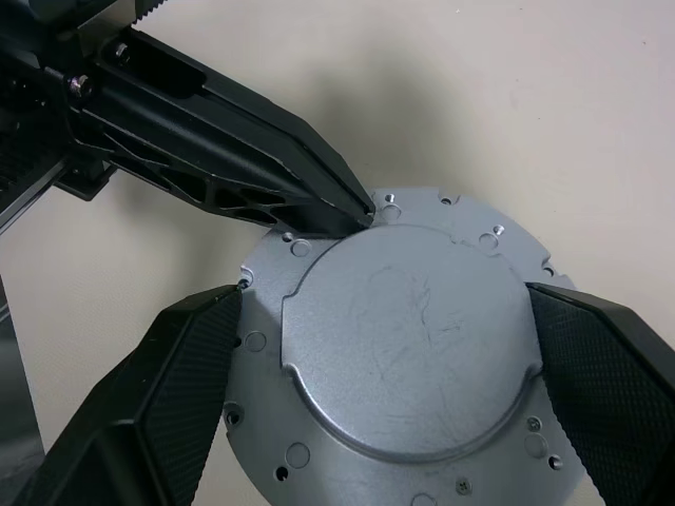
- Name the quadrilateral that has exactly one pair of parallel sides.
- It is a trapezoid, also called a trapezium in British English.
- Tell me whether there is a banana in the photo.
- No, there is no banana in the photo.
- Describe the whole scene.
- A round, silver-grey metal part with a raised centre and small holes around its rim lies on a pale, plain surface. Black gripper fingers reach in from the left, the right and the upper left, close around the part.
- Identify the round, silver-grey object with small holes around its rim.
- It is a round metal part that looks like a cover or housing.
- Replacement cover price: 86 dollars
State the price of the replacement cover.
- 86 dollars
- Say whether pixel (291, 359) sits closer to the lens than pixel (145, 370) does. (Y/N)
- N
